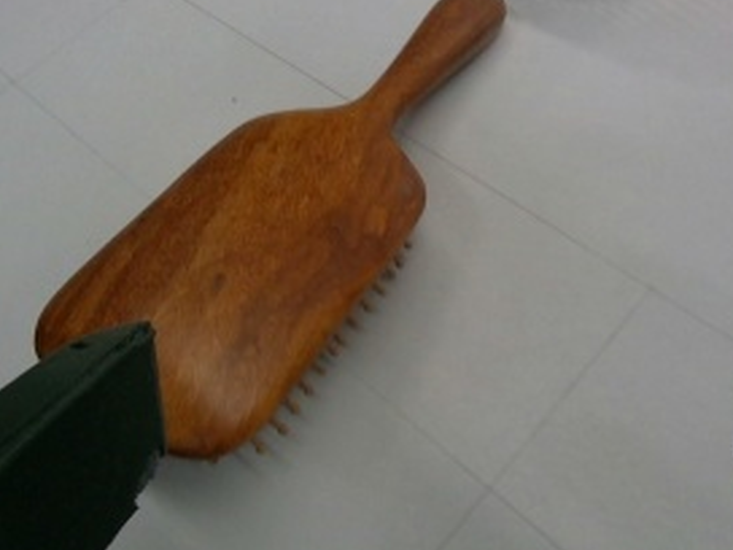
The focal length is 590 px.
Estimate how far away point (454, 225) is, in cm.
23.1
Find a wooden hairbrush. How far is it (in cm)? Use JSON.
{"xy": [246, 262], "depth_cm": 17.7}
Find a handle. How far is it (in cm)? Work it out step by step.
Pixel: (456, 31)
Endpoints: (414, 35), (452, 73)
Apparent size = sqrt((452 - 414)^2 + (73 - 35)^2) = 54 px
Physical size: about 2.4 cm
Depth = focal length * physical size / apparent size = 590 * 2.4 / 54 = 26.2 cm
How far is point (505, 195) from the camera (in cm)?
23.4
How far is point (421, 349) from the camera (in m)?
0.211
